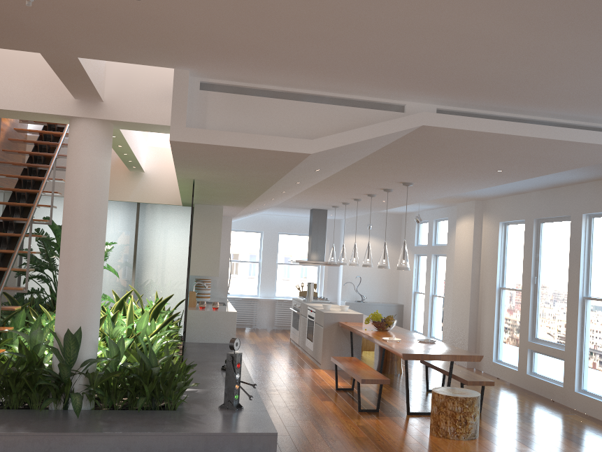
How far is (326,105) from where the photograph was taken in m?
4.11

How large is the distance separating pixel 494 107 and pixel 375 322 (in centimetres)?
443

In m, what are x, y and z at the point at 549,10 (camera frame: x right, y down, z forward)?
(1.05, -0.91, 2.60)

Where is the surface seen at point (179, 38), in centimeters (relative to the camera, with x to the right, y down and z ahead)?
(-63, -97, 327)

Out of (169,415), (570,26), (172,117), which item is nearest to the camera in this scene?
(570,26)

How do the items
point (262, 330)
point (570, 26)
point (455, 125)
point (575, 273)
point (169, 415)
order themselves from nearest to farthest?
point (570, 26), point (455, 125), point (169, 415), point (575, 273), point (262, 330)

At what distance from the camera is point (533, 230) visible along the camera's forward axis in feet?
27.6

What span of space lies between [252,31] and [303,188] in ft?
15.8

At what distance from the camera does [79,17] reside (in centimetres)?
307

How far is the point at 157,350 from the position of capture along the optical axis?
5.51 metres

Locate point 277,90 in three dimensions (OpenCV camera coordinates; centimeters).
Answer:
(-15, -88, 408)

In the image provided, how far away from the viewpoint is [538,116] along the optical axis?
437 cm

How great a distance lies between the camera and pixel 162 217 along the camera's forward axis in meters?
9.15

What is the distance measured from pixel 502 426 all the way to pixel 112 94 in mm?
4874

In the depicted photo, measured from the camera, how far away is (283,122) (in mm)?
4052

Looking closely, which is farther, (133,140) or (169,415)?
(133,140)

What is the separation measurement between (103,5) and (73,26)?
39 centimetres

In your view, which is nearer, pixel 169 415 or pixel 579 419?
pixel 169 415

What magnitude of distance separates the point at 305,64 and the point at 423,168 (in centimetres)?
262

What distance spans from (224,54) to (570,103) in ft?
7.30

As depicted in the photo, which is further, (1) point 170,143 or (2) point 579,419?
(2) point 579,419

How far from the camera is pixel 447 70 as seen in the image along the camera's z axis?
137 inches

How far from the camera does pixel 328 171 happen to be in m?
6.07
